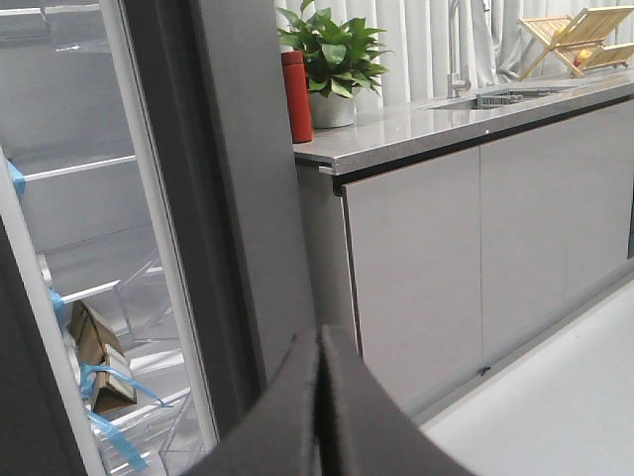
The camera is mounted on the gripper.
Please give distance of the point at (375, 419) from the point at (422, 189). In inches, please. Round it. 51 inches
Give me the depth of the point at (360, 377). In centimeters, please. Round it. Roughly 9 centimeters from the viewpoint.
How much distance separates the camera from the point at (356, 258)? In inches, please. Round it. Looks like 49 inches.
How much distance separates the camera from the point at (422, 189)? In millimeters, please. Approximately 1337 millimeters.
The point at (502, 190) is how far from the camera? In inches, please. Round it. That's 62 inches.
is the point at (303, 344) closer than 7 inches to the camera yes
